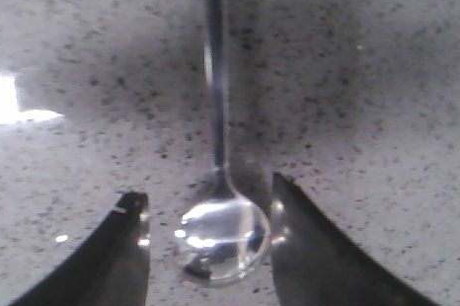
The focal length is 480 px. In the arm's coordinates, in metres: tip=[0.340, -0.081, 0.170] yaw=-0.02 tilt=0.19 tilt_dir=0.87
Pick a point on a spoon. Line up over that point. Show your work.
Spoon: pixel (221, 235)
Going straight down, the gripper lands at: (194, 147)
Error right in the image ≈ 0.010 m
Error up in the image ≈ -0.036 m
Image right, in the arm's axes = (cos(yaw), sin(yaw)) = (cos(-0.02), sin(-0.02)) = (1.000, -0.020)
Image up, in the arm's axes = (-sin(yaw), cos(yaw)) = (0.020, 1.000)
Move = error right × image right + error up × image up = 0.010 × (1.000, -0.020) + (-0.036) × (0.020, 1.000) = (0.009, -0.036) m
New position = tip + move = (0.340, -0.081) + (0.009, -0.036) = (0.349, -0.117) m
Length of the move = √(0.009² + (-0.036)²) = 0.037 m
Already lined up (within 0.02 m)? 0.037 ≥ 0.02, so no
